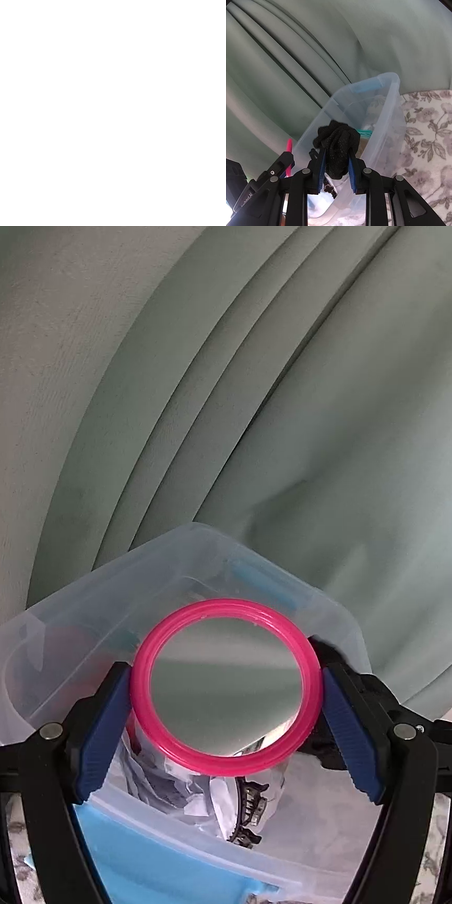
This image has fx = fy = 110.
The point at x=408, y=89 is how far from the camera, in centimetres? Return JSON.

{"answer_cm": 32.3}

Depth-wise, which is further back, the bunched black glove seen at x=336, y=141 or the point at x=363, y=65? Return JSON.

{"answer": "point at x=363, y=65"}

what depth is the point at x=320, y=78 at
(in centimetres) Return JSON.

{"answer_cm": 34.7}

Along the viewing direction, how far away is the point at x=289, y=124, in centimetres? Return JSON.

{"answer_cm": 31.3}

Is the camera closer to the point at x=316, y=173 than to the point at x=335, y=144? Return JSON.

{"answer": true}

